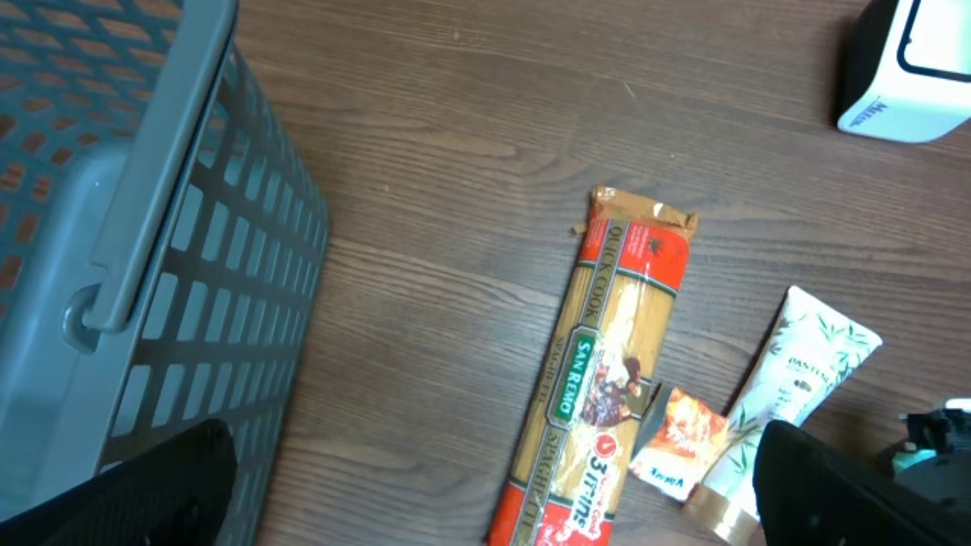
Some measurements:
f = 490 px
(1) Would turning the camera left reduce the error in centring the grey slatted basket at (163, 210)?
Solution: yes
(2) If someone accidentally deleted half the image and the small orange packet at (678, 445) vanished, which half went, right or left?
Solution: right
